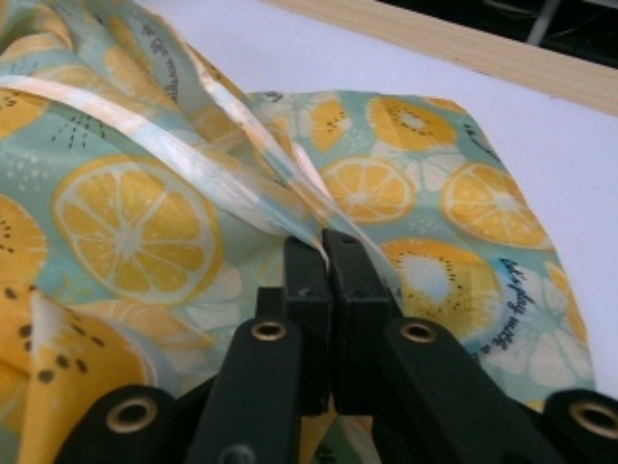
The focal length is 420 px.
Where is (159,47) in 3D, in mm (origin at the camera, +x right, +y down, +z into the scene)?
(-58, -71, 157)

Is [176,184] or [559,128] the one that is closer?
[176,184]

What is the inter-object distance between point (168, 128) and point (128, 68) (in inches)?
1.68

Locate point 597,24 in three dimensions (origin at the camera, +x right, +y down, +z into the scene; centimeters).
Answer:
(107.0, -77.4, 164.5)

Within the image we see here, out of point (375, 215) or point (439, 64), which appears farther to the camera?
point (439, 64)

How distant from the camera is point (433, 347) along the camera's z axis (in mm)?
66

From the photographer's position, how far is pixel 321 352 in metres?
0.076

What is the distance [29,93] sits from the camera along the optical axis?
115mm

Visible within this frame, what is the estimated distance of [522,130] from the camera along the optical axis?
0.256 m

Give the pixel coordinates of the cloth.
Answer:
(128, 223)

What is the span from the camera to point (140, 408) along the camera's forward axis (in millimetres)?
56

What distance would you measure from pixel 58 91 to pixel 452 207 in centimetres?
15.3

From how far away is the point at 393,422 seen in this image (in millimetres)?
68

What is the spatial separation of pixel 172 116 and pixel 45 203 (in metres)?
0.043

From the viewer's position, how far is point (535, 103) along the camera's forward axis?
272 millimetres

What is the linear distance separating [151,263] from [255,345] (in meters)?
0.063

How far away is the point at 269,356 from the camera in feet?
0.203

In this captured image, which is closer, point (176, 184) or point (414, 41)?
point (176, 184)
